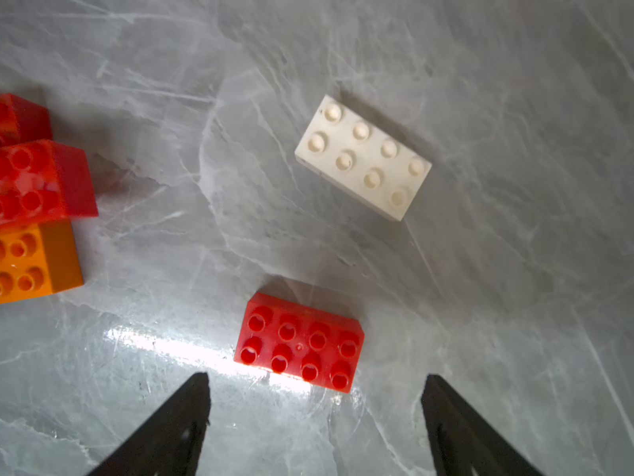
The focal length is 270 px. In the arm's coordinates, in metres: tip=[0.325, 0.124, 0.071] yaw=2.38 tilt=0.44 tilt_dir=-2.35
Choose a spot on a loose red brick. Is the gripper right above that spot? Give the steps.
Loose red brick: at (300, 342)
Going straight down, the gripper lands at: (318, 341)
Error right in the picture ≈ -0.009 m
Error up in the picture ≈ -0.002 m
Picture right, in the arm's axes = (cos(yaw), sin(yaw)) = (cos(2.38), sin(2.38)) = (-0.724, 0.690)
Picture up, in the arm's axes = (-sin(yaw), cos(yaw)) = (-0.690, -0.724)
Move = error right × picture right + error up × picture up = -0.009 × (-0.724, 0.690) + (-0.002) × (-0.690, -0.724) = (0.008, -0.005) m
Goal = tip + move = (0.325, 0.124) + (0.008, -0.005) = (0.333, 0.119) m
Length of the move = √(0.008² + (-0.005)²) = 0.009 m
Lined up (within 0.02 m)? 0.009 < 0.02, so yes
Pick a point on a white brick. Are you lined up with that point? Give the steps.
White brick: at (363, 159)
Going straight down, the gripper lands at: (318, 341)
Error right in the picture ≈ 0.021 m
Error up in the picture ≈ 0.086 m
Picture right, in the arm's axes = (cos(yaw), sin(yaw)) = (cos(2.38), sin(2.38)) = (-0.724, 0.690)
Picture up, in the arm's axes = (-sin(yaw), cos(yaw)) = (-0.690, -0.724)
Move = error right × picture right + error up × picture up = 0.021 × (-0.724, 0.690) + 0.086 × (-0.690, -0.724) = (-0.075, -0.048) m
Goal = tip + move = (0.325, 0.124) + (-0.075, -0.048) = (0.250, 0.076) m
Length of the move = √((-0.075)² + (-0.048)²) = 0.089 m
Lined up (within 0.02 m)? 0.089 ≥ 0.02, so no
